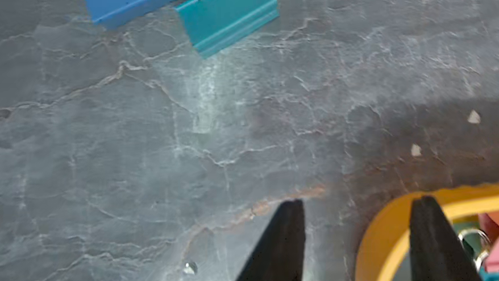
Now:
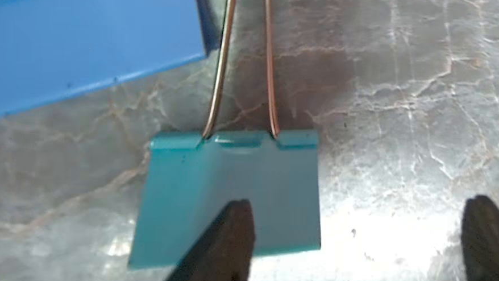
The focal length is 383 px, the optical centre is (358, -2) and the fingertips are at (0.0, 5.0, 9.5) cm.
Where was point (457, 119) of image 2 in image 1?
[311, 55]
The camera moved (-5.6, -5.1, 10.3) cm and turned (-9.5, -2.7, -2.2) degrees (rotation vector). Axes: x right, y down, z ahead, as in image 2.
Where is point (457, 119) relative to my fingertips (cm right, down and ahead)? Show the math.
Match in image 1: (311, 55)
Lens distortion: small
Corrected for the turn = (311, 55) rotated by (9.5, 2.7, 2.2) degrees = (329, -11)
Parallax in y = -11 − 119 = -130 px
Pixels from centre = -11 − (-2) = -9 px
Depth = (focal length × move down − pixels from centre × move ahead) ÷ parallax = (383 × (-5.1) − (-9) × 10.3) ÷ (-130) = (-1953.3 − (-92.7)) ÷ (-130) = -1860.6 ÷ (-130) = 14.3 cm
Right of the camera ≈ 3.7 cm
Down from the camera ≈ 4.2 cm
From the fingertips = (right, down, depth) − fingertips = (3.7, 4.2, 14.3) − (0.0, 5.0, 9.5) = (3.7, -0.8, 4.8) cm
If I closed now, would that point be between the fingertips? no
